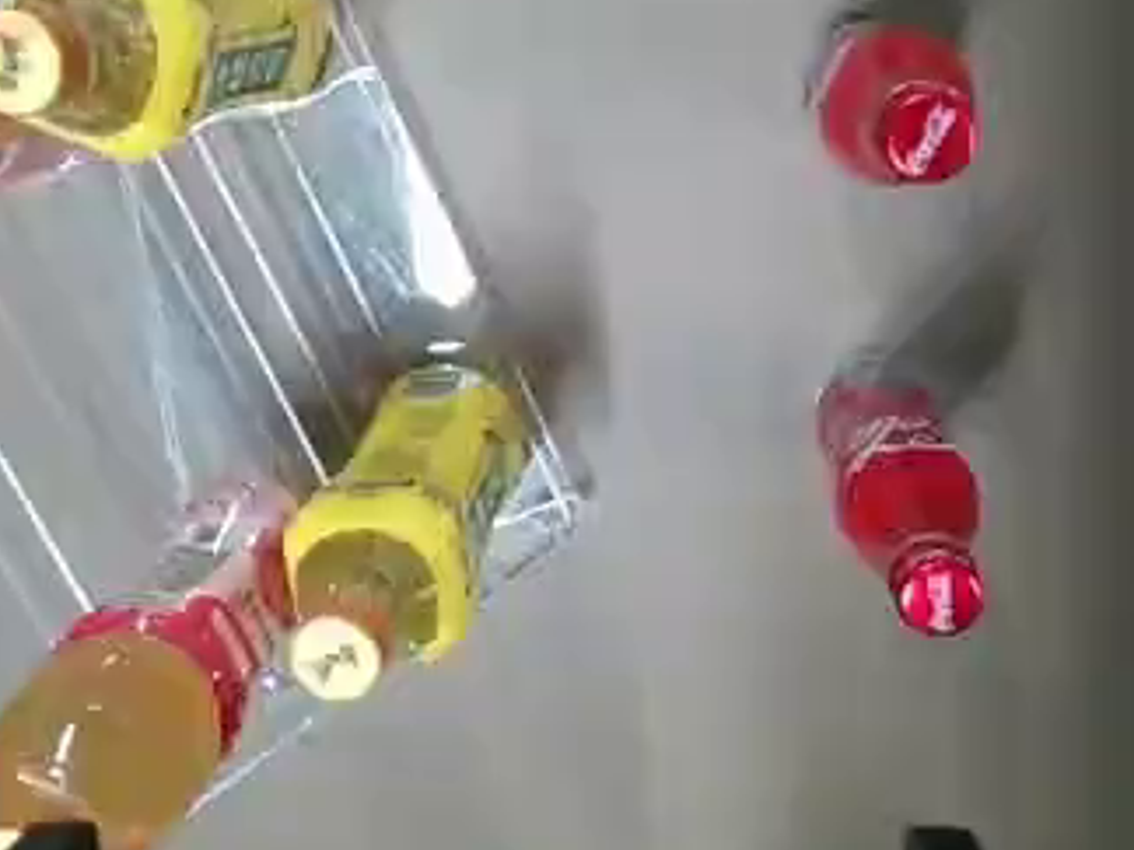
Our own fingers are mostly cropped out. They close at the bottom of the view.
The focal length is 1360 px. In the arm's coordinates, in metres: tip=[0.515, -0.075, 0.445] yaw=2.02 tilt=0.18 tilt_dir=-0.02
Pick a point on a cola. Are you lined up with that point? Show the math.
Cola: at (894, 106)
Where the gripper would land: (665, 231)
Gap right in the picture ≈ 0.072 m
Gap up in the picture ≈ 0.065 m
Picture right, in the arm's axes = (cos(yaw), sin(yaw)) = (cos(2.02), sin(2.02)) = (-0.434, 0.901)
Picture up, in the arm's axes = (-sin(yaw), cos(yaw)) = (-0.901, -0.434)
Move = gap right × picture right + gap up × picture up = 0.072 × (-0.434, 0.901) + 0.065 × (-0.901, -0.434) = (-0.090, 0.037) m
Target = tip + move = (0.515, -0.075) + (-0.090, 0.037) = (0.425, -0.038) m
Distance to move = √((-0.090)² + 0.037²) = 0.097 m
Lined up (within 0.02 m)? 0.097 ≥ 0.02, so no
